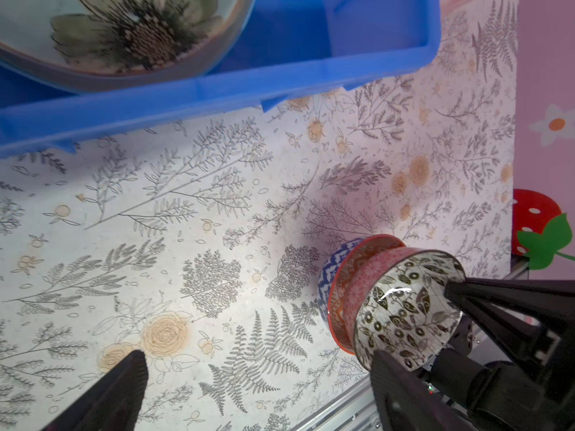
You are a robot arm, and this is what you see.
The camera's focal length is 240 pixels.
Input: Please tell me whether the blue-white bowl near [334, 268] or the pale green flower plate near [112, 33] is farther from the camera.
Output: the blue-white bowl
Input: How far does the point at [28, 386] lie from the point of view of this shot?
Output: 159 mm
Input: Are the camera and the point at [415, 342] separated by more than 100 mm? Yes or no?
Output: yes
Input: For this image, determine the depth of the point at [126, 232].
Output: 184 mm
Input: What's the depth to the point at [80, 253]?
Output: 169 mm
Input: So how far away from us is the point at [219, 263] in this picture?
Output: 226 mm
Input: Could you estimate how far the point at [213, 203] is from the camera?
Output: 217 mm
